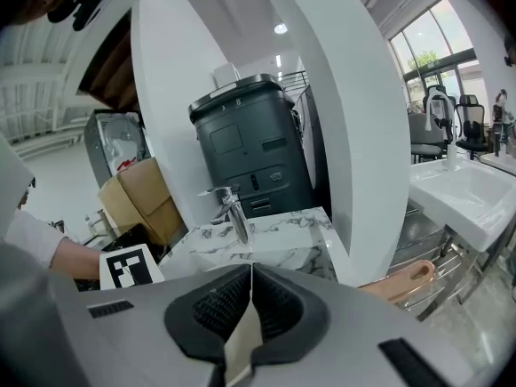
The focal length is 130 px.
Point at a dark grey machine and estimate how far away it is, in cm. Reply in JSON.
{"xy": [247, 133], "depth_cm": 62.8}
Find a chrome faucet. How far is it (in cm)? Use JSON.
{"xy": [232, 204], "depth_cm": 32.9}
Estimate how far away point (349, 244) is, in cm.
39.1
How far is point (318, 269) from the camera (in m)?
0.311
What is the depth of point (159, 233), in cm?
68.9
